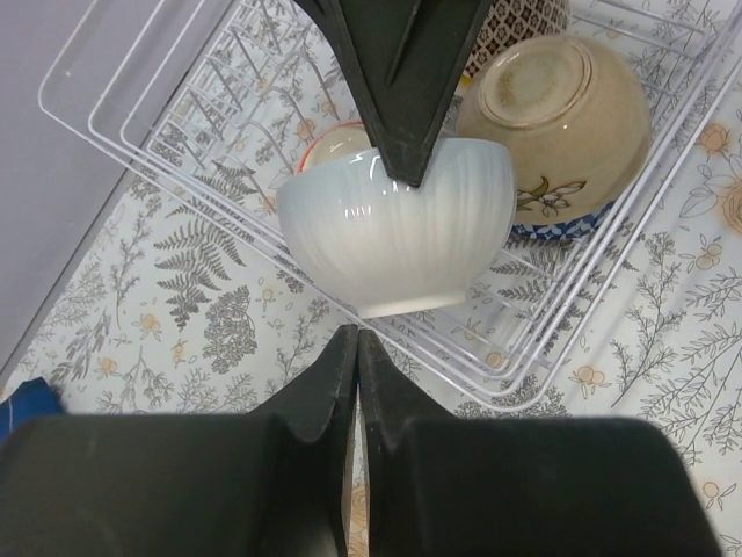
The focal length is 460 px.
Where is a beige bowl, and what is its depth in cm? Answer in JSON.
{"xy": [560, 99], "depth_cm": 23.8}
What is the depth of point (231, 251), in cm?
39.9
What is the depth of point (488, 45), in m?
0.29
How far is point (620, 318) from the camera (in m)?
0.30
